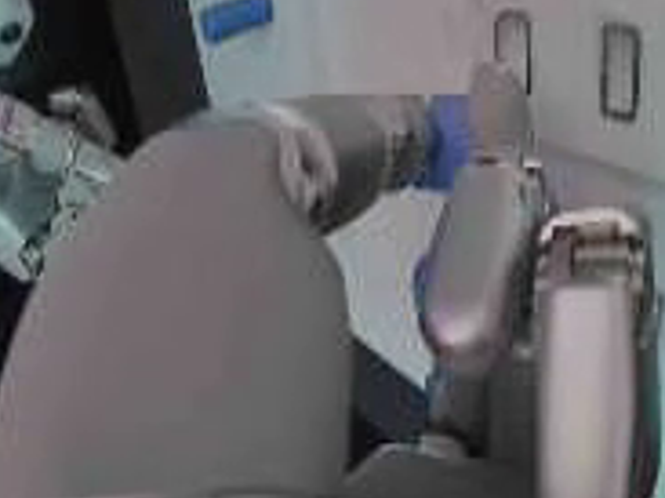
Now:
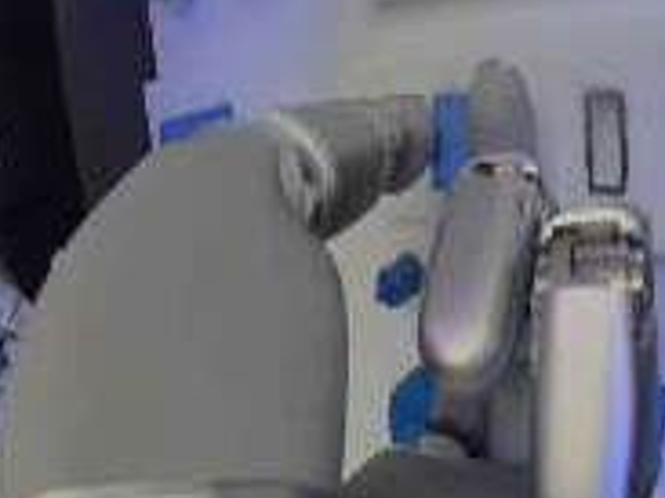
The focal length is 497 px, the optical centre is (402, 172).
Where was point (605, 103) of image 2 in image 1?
[621, 37]
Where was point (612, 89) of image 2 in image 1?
[630, 25]
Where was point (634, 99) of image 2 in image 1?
[651, 38]
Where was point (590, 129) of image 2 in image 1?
[606, 59]
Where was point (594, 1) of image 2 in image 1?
out of view
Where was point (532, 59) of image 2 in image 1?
out of view
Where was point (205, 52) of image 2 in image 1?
out of view
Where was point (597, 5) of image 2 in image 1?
out of view
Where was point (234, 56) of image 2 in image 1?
out of view
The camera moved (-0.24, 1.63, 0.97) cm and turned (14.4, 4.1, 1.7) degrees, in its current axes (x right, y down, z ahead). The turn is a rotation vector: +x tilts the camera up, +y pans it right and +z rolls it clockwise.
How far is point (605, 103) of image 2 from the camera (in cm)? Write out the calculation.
Same point in image 1: (621, 37)
Lens distortion: too large to triangulate
Depth by eye ≈ 12.7 cm
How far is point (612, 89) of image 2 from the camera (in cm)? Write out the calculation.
Same point in image 1: (630, 25)
Lens distortion: too large to triangulate
Depth by eye ≈ 12.5 cm
